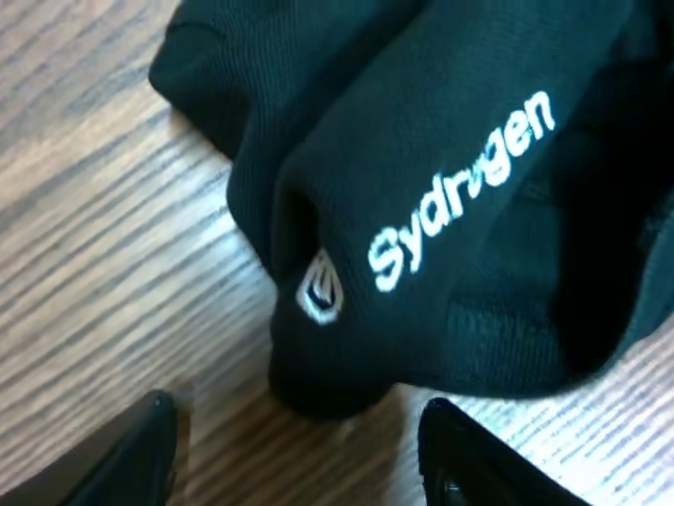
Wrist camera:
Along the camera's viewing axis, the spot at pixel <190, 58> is 3.6 in out.
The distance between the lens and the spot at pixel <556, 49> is 3.1 in.
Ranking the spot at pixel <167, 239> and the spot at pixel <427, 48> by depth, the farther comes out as the spot at pixel <167, 239>.
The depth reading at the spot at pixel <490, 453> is 2.7 in.
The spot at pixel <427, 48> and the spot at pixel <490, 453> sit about 2.4 in from each other.
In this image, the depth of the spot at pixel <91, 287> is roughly 4.2 in.
